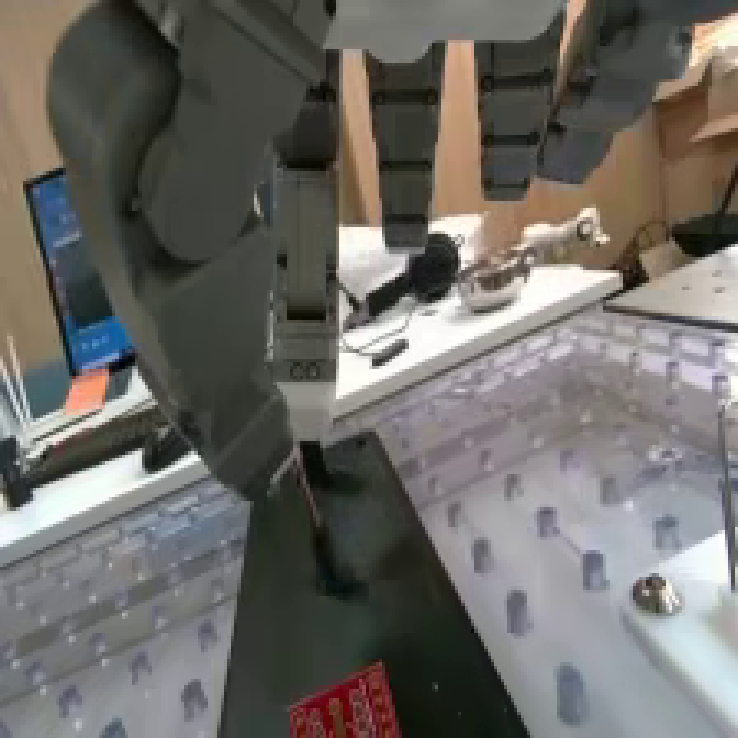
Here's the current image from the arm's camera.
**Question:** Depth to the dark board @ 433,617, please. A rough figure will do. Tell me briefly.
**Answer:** It's 5 in away.

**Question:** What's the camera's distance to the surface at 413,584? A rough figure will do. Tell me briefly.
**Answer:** It's 5 in away.

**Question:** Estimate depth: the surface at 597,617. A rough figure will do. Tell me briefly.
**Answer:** 5 in or so.

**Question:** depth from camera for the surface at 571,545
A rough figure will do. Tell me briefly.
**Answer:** It's 6 in away.

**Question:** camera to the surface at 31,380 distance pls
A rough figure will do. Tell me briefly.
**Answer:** About 87 in from the camera.

